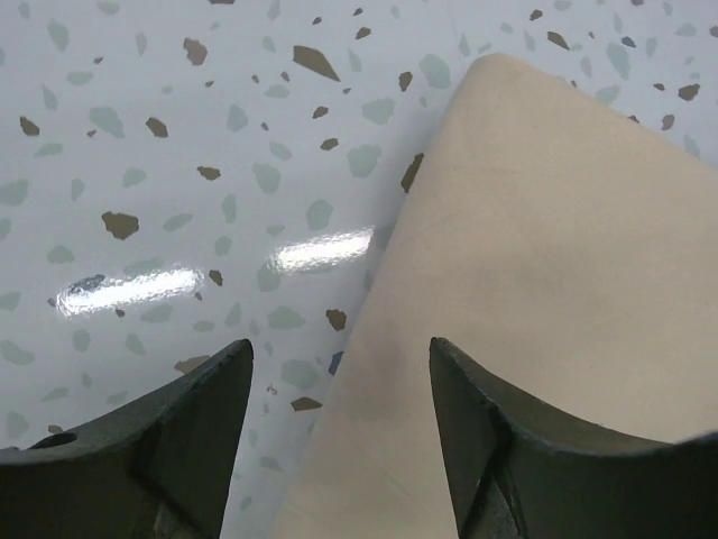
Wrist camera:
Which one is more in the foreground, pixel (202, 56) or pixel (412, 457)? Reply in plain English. That's pixel (412, 457).
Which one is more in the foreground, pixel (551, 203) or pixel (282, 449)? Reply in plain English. That's pixel (551, 203).
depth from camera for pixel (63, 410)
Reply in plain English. That's 22.9 cm.
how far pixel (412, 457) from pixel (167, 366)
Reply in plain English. I'd say 14.1 cm.
